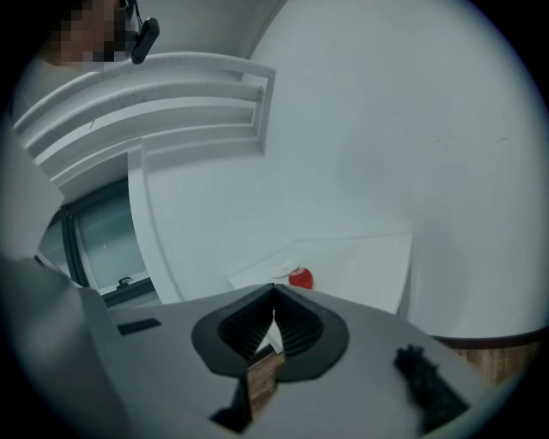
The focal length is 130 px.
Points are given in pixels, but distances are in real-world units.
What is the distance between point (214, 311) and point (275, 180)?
3.437 feet

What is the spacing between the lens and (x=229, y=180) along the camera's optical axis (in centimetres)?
89.3

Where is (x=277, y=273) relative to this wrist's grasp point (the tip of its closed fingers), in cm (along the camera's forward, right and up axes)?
(48.3, 1.5, -20.8)

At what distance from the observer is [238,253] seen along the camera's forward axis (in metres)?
0.838

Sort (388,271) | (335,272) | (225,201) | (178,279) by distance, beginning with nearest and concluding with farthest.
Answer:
(388,271) < (335,272) < (178,279) < (225,201)

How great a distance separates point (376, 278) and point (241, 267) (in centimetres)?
75.8

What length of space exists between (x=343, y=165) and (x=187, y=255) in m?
0.996

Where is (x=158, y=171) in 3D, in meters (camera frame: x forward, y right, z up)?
(0.645, -0.768, 0.311)

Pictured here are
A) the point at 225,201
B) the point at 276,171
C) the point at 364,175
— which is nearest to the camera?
the point at 364,175

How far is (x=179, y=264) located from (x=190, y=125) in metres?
1.030

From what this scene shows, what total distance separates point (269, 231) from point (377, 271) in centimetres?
75.9

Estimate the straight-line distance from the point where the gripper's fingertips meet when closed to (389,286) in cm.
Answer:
35.1

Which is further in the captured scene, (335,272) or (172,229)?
(172,229)

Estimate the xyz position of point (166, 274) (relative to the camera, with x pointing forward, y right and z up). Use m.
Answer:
(0.561, -0.605, -0.314)

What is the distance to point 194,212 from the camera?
73.8 cm

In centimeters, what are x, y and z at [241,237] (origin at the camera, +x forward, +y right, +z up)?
(86.7, -23.5, -13.4)

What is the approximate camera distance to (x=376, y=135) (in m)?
0.401

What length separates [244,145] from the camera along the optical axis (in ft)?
3.293

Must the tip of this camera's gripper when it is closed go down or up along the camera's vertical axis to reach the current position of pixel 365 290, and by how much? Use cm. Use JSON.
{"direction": "down", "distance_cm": 14.0}

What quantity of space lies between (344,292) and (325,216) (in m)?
0.515

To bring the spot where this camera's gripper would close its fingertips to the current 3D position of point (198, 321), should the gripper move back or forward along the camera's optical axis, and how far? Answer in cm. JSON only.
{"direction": "back", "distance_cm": 5.8}

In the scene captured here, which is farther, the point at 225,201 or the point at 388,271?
the point at 225,201

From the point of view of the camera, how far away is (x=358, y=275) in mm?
350

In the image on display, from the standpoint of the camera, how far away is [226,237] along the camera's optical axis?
814mm

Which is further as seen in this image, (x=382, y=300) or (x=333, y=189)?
(x=333, y=189)

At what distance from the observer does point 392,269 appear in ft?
0.966

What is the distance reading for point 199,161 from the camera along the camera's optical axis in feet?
2.619
